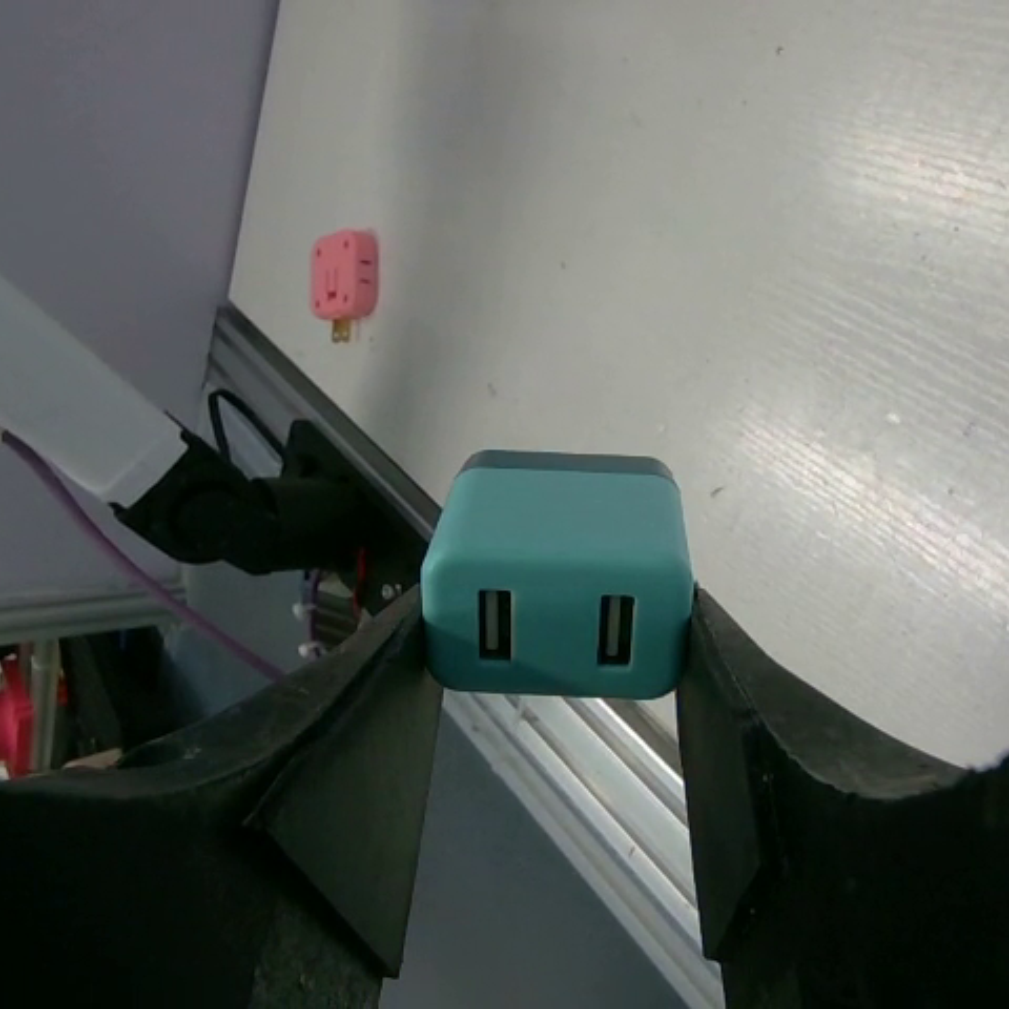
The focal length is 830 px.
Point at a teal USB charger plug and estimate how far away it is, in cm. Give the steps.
Position in the image: (556, 568)
Endpoints: (424, 568), (693, 580)
Span in the image = √((693 − 424)² + (580 − 568)²) = 269 px
Real span ≈ 4.0 cm
Depth = focal length × real span / span in the image = 830 × 4.0 / 269 = 12.3 cm
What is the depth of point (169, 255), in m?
0.695
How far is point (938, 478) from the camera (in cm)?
28.8
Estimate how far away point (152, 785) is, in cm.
6.2
